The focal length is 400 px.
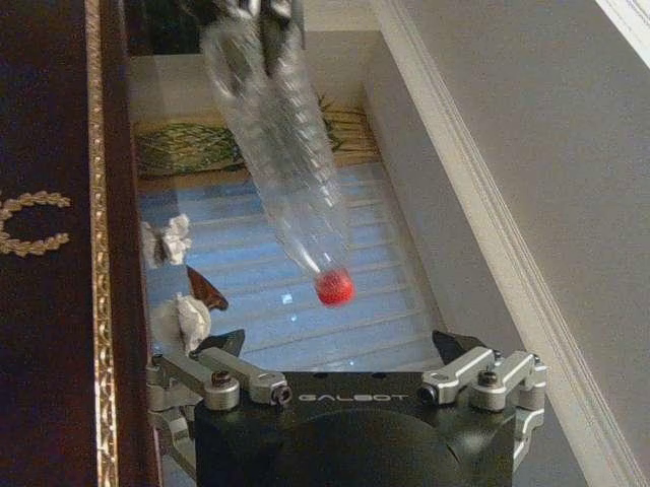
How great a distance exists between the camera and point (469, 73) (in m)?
2.43

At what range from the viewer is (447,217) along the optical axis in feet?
8.15

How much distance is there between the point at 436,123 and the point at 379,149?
83.1 centimetres

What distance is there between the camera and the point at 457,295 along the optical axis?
2524 millimetres

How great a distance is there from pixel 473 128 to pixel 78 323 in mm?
2578

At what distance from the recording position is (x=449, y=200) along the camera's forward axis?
2.42 metres

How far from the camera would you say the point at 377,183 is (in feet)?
11.10

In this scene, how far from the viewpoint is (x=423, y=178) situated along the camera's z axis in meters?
2.69

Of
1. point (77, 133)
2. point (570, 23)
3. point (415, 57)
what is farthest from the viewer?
point (415, 57)

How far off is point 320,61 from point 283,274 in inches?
64.58

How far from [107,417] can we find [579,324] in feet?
7.20

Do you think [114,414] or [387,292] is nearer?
[114,414]

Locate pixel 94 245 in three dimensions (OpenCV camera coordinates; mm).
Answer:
(-203, -1, 355)

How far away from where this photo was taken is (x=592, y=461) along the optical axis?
5.774 ft

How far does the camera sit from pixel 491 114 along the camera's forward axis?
2311 mm

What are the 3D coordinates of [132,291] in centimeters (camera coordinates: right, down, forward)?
(-16.3, 4.0, 34.3)

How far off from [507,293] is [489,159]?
32.81 inches

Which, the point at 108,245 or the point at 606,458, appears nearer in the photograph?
the point at 108,245

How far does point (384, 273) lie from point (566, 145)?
4.967 ft

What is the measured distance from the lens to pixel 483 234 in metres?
2.23

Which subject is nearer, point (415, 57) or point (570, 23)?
point (570, 23)

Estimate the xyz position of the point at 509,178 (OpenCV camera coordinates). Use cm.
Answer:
(107.4, -38.8, 225.2)

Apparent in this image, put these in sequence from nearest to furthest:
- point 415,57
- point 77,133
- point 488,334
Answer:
point 77,133 → point 488,334 → point 415,57
